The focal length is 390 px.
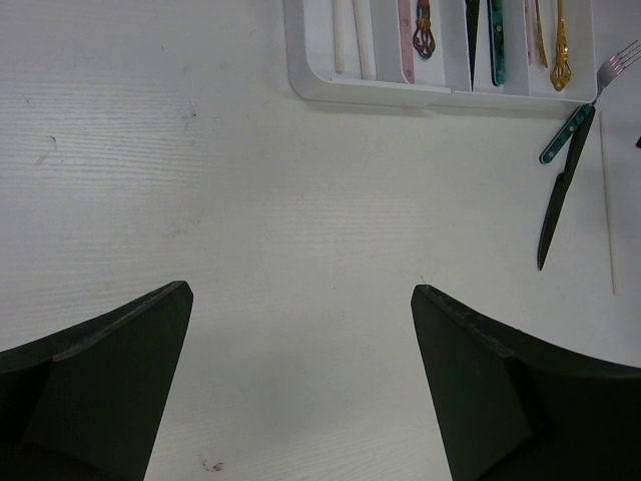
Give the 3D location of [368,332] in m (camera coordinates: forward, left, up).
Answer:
(0.358, -0.047, -0.078)

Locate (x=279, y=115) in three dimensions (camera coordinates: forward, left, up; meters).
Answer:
(0.324, 0.030, 0.108)

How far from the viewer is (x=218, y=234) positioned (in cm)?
30.6

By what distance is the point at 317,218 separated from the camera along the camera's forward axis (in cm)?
33.8

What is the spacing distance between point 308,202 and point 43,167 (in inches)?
7.59

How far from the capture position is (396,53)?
13.79 inches

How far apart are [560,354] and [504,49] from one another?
1.398ft

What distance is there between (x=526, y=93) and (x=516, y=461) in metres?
0.414

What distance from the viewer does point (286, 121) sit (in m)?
0.326

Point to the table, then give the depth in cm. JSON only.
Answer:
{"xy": [251, 200], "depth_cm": 31.6}

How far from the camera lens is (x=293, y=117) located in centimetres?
32.8

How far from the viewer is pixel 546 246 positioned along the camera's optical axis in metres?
0.443

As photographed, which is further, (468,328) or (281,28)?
(281,28)

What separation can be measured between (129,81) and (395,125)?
22.6 centimetres

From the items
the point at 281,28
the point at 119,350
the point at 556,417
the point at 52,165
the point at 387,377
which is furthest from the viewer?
the point at 387,377

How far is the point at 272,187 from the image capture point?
1.058 ft

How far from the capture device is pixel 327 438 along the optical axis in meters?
0.343

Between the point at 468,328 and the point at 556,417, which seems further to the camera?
the point at 468,328
